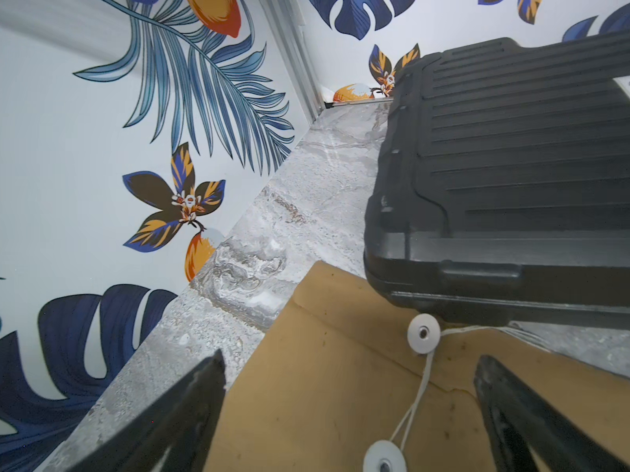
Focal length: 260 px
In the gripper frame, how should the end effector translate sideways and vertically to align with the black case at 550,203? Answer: right 0.104m, up 0.035m
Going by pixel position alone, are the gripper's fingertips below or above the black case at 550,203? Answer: below
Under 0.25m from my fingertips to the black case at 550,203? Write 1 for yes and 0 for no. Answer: 1
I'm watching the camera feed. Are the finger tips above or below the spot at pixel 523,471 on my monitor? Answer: above
